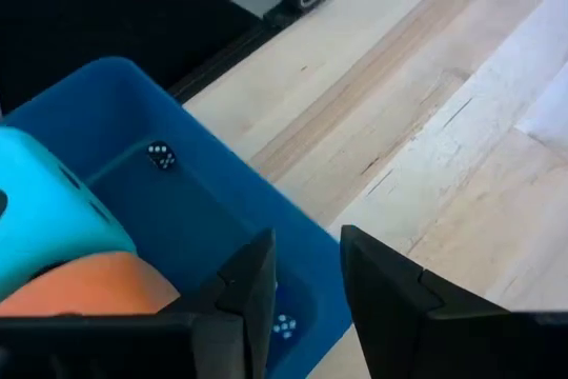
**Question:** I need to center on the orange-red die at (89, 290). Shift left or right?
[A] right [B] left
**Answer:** B

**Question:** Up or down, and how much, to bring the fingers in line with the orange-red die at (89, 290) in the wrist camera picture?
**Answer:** down 0.018 m

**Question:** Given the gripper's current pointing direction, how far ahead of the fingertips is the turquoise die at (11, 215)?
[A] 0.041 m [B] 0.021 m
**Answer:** B

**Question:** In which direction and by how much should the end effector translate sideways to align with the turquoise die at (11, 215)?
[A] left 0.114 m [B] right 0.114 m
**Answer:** A

